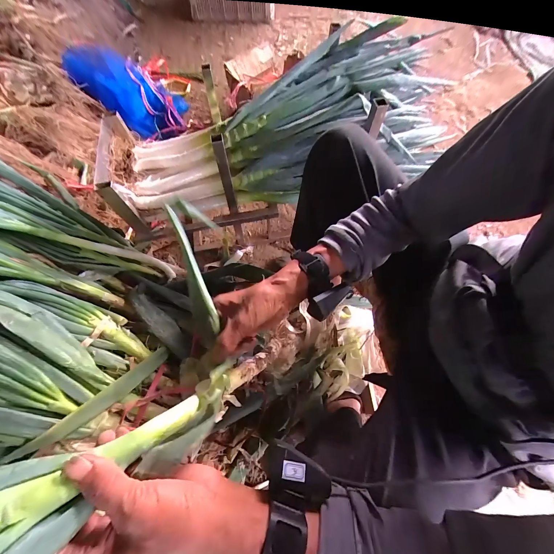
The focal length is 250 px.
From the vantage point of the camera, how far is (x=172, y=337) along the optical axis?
2.141 feet

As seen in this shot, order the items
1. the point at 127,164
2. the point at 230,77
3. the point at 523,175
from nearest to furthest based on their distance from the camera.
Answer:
1. the point at 523,175
2. the point at 127,164
3. the point at 230,77

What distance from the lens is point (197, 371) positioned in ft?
2.070

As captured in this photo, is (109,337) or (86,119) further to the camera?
(86,119)

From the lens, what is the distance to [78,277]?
681 mm

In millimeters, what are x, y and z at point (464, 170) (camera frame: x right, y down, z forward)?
(216, -123, 284)

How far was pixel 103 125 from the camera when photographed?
0.674 meters

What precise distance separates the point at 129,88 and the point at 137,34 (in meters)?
0.863

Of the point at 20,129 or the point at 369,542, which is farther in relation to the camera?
the point at 20,129

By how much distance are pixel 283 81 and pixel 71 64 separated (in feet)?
3.112

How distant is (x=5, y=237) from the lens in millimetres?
638

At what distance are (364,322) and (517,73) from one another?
4.956ft

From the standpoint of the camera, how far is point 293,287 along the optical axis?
1.132 feet

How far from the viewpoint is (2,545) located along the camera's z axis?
0.168m

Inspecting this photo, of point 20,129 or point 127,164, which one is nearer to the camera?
point 127,164

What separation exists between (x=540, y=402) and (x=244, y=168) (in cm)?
70.3

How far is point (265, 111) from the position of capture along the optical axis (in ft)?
2.016

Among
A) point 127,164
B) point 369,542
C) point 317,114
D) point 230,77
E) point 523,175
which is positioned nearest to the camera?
point 369,542

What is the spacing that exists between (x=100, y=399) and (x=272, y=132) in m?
0.720

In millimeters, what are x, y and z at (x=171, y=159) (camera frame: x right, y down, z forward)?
(-286, -318, 667)

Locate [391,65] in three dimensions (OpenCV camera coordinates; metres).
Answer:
(0.286, -0.529, 0.618)

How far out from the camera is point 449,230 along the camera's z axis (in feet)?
1.129

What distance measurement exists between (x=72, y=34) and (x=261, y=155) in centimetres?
107.8
